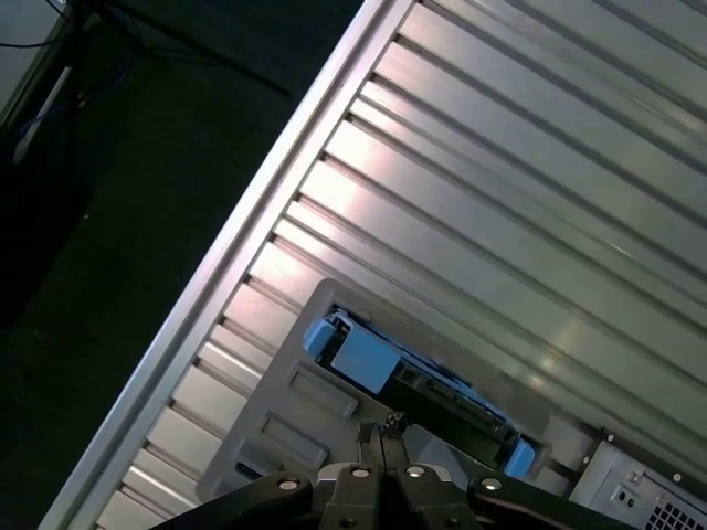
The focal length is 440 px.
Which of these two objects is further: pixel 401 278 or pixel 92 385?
pixel 92 385

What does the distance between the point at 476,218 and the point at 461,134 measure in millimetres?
72

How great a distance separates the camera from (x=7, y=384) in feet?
3.754

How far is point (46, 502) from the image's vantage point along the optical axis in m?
1.144

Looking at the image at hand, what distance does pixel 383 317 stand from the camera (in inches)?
13.90

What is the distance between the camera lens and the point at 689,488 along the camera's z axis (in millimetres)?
264

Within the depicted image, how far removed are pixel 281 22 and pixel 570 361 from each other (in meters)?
1.197

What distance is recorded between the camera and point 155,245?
116.2 centimetres

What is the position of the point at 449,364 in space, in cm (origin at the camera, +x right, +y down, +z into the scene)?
(7.7, 7.7, 35.3)

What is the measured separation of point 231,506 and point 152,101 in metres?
1.309

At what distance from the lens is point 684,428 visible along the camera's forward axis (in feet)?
1.177

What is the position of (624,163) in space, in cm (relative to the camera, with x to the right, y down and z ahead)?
(22.8, -8.9, 36.4)

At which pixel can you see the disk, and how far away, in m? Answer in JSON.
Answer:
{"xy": [411, 379], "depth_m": 0.206}

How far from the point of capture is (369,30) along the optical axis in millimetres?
367

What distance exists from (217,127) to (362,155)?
3.093ft

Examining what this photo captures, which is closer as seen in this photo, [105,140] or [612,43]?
[612,43]

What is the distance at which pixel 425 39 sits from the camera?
0.366 metres
